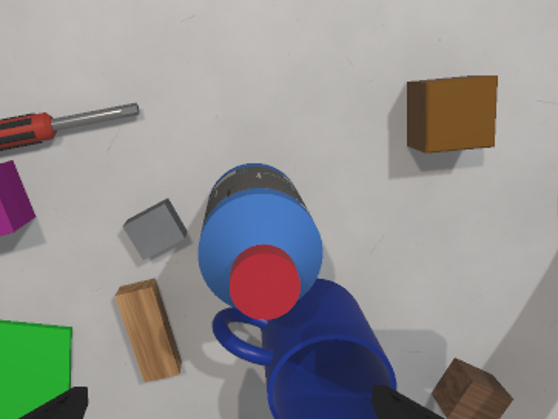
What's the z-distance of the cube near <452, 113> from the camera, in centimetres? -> 32.7
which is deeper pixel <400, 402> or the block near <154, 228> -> block near <154, 228>
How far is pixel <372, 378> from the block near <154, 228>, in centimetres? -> 16.7
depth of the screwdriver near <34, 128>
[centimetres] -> 33.2
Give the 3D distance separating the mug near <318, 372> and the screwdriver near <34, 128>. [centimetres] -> 25.1
